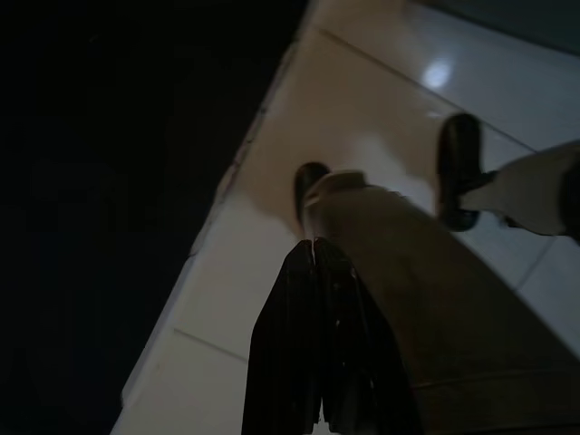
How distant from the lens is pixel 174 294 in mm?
603

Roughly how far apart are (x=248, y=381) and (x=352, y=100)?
553mm

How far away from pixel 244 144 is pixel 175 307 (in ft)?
0.977

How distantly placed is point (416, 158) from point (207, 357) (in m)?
0.498

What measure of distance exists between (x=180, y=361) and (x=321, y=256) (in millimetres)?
633

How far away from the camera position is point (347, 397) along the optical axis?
0.224ft

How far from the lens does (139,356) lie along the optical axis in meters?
0.622

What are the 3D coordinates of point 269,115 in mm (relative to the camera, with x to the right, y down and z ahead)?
(-32, -159, 562)

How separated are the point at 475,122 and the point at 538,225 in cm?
26.7

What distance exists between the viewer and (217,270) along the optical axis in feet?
1.979

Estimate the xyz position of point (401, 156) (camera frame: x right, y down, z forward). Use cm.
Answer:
(18.3, -10.1, 59.5)

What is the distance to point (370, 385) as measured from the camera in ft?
0.215

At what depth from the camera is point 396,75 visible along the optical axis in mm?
562

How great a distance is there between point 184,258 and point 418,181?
405 millimetres

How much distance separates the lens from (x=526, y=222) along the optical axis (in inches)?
14.59

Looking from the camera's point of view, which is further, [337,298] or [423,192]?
[423,192]

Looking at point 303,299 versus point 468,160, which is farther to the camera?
point 468,160

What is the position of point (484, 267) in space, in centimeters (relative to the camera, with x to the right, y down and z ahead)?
(7.0, 1.8, 13.0)

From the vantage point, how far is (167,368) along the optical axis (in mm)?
641

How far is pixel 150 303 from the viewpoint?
598mm
